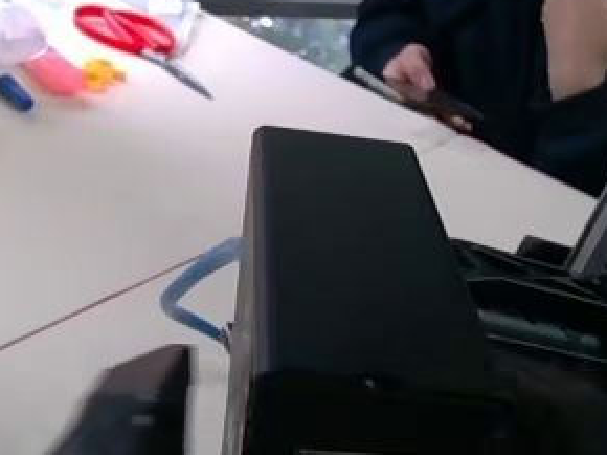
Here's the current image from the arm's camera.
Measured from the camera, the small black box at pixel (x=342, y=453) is 78 millimeters away.
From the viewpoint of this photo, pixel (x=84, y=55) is 593 millimeters away.
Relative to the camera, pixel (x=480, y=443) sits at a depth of 78 millimeters.
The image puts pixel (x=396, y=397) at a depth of 76 millimeters.
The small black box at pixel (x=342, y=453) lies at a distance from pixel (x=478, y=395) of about 14 millimeters.
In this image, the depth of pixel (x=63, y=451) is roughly 77 millimeters.
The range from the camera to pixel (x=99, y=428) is 80 millimeters.
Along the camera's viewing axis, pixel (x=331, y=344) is 80 millimeters out.
